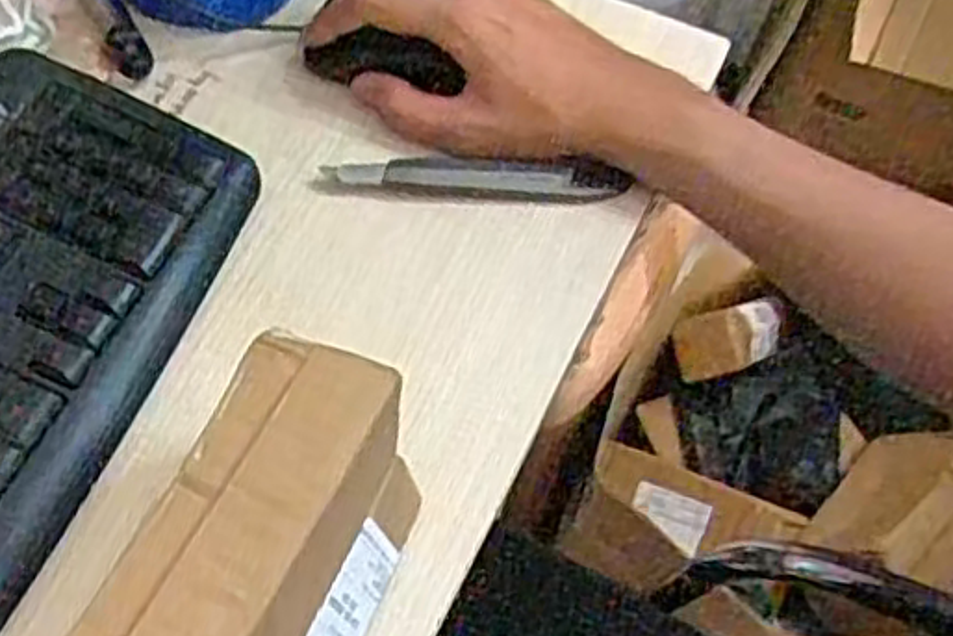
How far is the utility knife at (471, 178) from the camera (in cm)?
54.0
